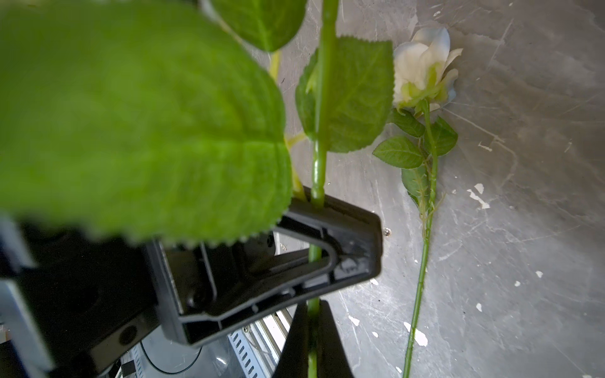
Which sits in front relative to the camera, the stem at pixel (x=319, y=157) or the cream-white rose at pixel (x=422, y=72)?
the stem
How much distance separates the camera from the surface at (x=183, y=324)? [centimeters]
8.1 centimetres
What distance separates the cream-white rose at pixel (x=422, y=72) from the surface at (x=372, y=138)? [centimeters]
18.9 centimetres
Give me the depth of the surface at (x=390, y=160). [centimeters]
22.6 centimetres
